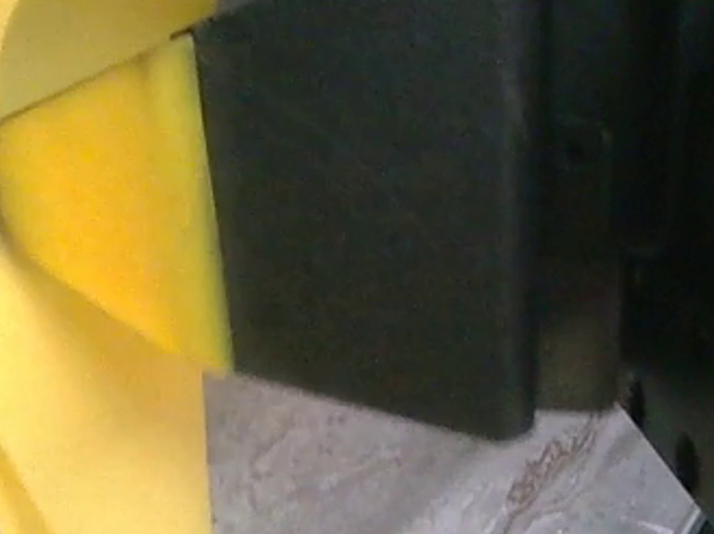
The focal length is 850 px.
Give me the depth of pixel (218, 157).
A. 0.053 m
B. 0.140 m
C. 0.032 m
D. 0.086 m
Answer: D
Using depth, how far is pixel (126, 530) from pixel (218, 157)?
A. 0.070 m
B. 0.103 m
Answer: A
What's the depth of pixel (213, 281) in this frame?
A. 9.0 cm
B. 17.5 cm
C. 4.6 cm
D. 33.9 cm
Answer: A
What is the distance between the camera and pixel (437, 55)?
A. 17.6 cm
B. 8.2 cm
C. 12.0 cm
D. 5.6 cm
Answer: B
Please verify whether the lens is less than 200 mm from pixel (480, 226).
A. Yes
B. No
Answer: A
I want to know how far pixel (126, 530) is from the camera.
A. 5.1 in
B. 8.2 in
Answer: A
